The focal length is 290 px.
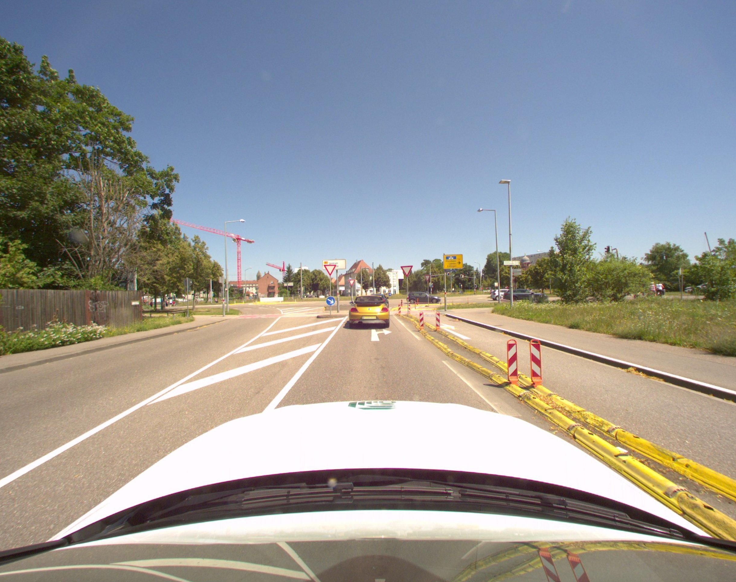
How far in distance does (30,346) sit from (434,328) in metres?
13.7

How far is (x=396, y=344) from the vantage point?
8.66 meters

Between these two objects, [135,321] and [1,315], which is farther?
[135,321]

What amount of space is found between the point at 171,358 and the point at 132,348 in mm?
3494

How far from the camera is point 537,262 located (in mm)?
73085

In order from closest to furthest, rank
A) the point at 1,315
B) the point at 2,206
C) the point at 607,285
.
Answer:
the point at 1,315 → the point at 2,206 → the point at 607,285

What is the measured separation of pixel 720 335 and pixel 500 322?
7.17 metres

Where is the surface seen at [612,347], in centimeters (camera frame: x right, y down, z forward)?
(582, 133, 702)

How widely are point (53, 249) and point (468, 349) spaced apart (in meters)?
18.8

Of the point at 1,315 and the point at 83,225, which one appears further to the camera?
the point at 83,225

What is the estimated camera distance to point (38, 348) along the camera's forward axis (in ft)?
31.5

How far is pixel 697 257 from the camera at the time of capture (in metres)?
20.9

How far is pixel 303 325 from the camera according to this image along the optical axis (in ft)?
47.7

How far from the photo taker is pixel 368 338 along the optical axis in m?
9.86

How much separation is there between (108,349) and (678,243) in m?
101

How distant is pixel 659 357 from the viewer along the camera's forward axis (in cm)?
591

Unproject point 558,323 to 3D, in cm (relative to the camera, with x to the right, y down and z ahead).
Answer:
(736, 125, 1138)

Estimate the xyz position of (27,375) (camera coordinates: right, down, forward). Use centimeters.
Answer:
(-779, 190, 673)

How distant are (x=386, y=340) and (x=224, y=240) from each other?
27.8m

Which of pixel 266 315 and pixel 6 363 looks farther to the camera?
pixel 266 315

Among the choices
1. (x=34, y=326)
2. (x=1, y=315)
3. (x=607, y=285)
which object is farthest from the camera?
(x=607, y=285)

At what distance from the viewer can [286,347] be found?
28.2ft

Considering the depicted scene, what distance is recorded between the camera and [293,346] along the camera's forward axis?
8.64 m
